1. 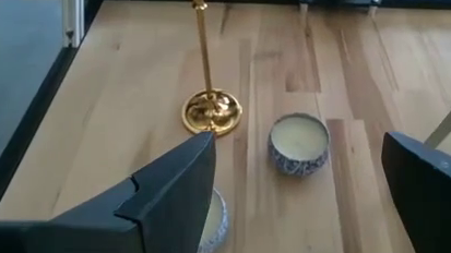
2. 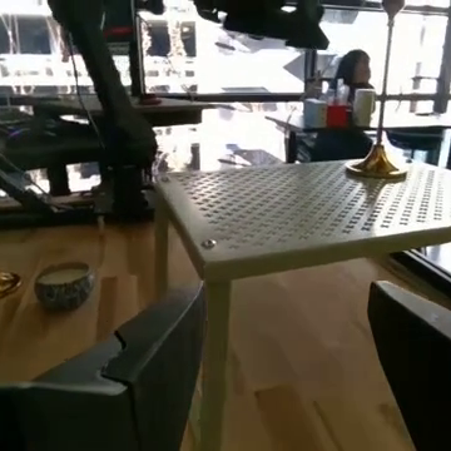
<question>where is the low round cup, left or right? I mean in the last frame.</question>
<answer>Left.</answer>
